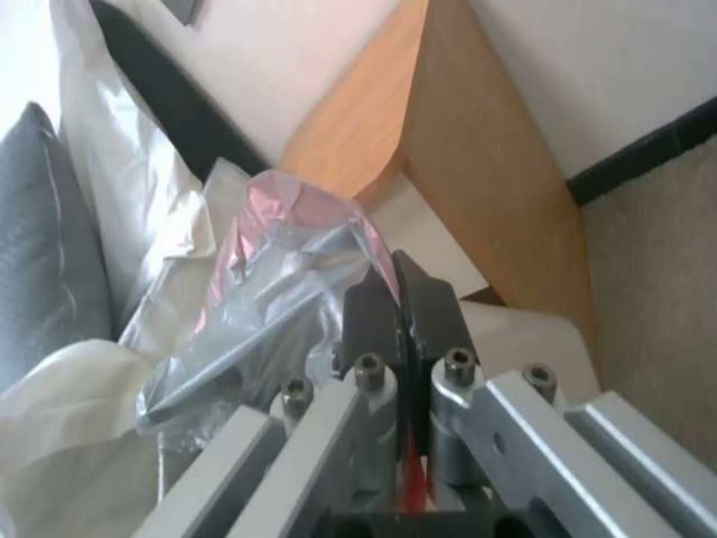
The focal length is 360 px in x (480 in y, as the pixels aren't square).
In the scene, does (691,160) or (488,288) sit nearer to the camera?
(488,288)

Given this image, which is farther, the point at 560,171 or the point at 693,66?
the point at 560,171

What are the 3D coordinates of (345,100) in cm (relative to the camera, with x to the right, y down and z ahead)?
(-2.0, -18.8, 53.8)

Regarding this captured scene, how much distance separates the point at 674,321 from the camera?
19.71 inches

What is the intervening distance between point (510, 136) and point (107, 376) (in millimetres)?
585

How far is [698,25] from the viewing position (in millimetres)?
493

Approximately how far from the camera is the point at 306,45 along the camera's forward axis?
629 mm

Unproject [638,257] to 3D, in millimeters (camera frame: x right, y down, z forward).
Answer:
(448, -13, 574)

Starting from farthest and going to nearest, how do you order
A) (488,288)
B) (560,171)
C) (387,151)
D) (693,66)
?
(560,171)
(693,66)
(488,288)
(387,151)

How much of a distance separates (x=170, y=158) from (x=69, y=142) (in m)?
0.172

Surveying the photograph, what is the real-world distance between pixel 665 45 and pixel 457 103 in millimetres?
350

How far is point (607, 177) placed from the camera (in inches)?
25.50

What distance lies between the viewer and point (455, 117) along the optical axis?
409mm

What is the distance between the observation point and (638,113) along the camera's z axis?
578 mm

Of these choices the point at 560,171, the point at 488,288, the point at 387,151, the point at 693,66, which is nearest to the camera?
the point at 387,151

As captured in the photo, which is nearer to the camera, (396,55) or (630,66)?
(396,55)

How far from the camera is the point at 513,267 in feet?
1.361

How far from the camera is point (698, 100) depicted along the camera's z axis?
54.7 centimetres

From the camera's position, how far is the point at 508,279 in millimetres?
400

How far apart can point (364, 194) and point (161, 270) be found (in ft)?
1.405

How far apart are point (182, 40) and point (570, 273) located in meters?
0.744

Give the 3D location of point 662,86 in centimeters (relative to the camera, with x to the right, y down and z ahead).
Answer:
(46.2, -20.9, 54.7)

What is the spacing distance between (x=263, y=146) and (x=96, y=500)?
55.7 cm
